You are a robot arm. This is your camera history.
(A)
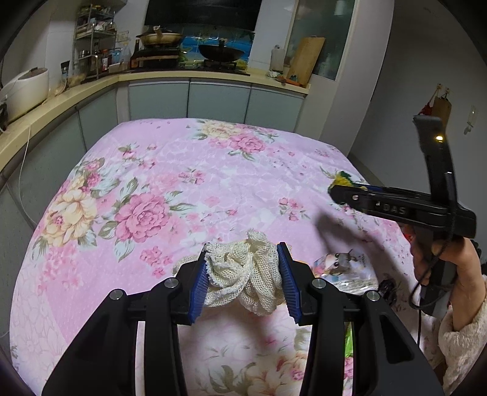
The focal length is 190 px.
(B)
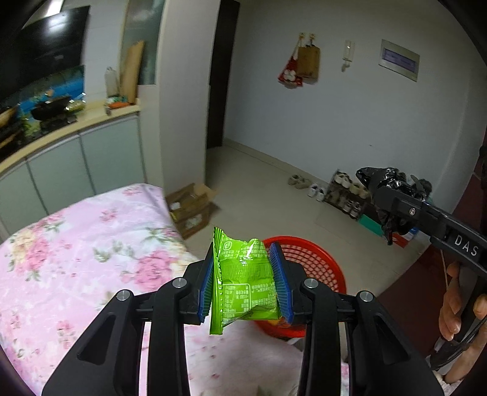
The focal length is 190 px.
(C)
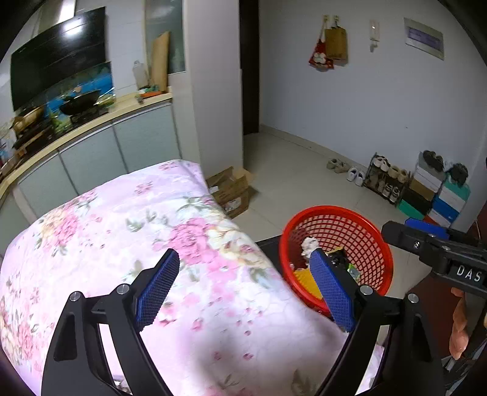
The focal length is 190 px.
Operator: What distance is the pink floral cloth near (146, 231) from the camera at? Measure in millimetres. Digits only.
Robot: 270
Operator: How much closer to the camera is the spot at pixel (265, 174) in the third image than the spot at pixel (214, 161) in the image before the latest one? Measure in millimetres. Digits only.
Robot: 444
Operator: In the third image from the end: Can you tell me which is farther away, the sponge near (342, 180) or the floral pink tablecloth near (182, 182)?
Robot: floral pink tablecloth
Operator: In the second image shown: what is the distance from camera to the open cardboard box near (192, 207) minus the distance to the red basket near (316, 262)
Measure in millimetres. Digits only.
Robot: 711
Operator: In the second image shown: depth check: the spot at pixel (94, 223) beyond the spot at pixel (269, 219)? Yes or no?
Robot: No
